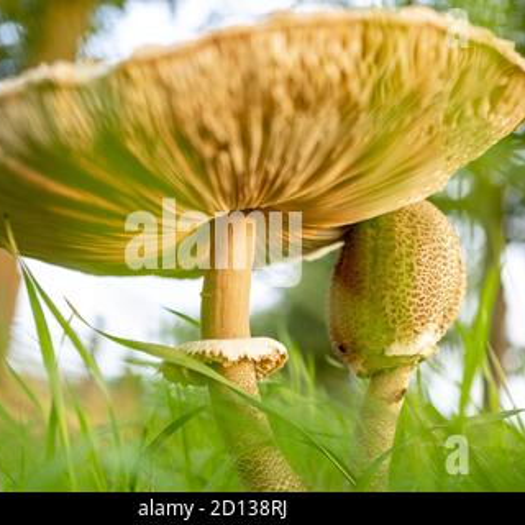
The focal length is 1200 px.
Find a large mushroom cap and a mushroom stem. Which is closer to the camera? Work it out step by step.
Large mushroom cap: at (222, 132), depth: about 32.6 cm
Mushroom stem: at (243, 373), depth: about 39.3 cm
Depths: 32.6 < 39.3
Answer: large mushroom cap
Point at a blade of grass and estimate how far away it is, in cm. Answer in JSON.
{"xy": [215, 376], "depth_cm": 34.6}
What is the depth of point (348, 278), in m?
0.401
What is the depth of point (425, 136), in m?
0.355
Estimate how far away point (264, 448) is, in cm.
38.4
